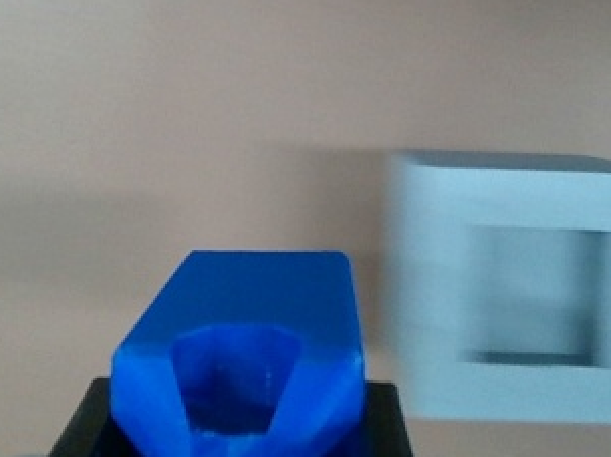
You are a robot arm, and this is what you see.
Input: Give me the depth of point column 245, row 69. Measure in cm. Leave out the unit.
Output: 34
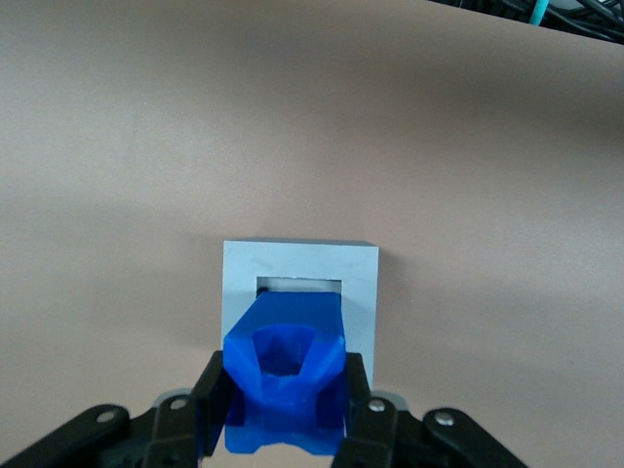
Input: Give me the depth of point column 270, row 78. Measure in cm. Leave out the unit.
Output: 30
